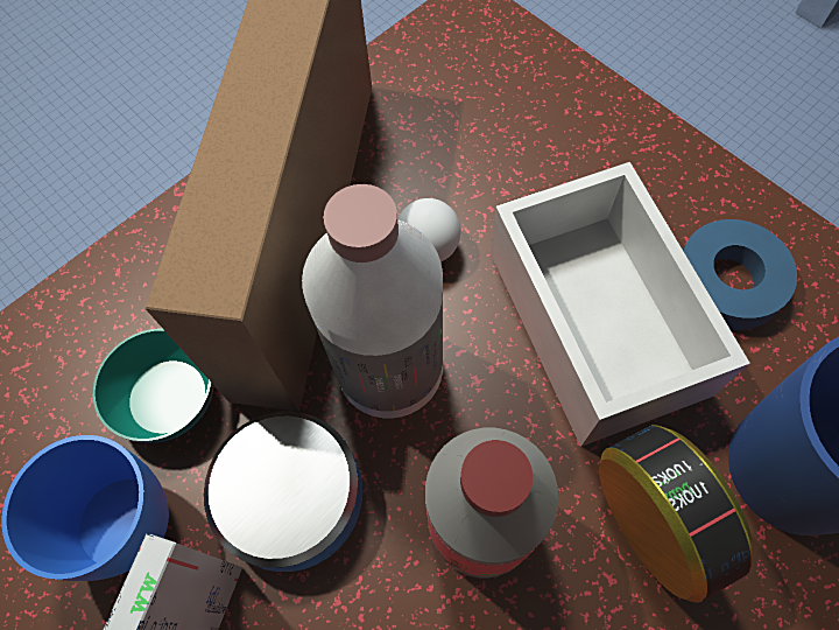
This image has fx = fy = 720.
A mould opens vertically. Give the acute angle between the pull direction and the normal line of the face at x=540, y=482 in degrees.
54
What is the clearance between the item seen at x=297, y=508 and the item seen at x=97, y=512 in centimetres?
2.1
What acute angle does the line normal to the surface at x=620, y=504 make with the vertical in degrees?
90
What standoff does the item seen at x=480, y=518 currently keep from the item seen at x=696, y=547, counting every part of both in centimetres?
3.6
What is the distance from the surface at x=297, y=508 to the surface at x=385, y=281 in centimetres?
14.9
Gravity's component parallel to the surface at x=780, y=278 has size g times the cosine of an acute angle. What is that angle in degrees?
90
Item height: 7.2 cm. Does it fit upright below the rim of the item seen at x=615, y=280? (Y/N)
N
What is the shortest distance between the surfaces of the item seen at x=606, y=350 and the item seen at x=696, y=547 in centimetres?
1.0
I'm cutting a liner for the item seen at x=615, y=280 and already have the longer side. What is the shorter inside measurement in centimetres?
7.5
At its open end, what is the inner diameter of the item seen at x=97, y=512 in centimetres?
6.6
